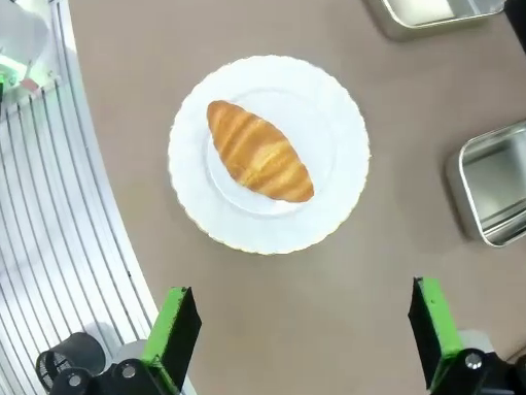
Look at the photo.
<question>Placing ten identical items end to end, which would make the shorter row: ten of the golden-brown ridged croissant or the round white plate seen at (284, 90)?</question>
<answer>The golden-brown ridged croissant</answer>
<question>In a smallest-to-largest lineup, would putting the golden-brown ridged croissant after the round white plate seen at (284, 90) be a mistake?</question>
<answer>Yes</answer>
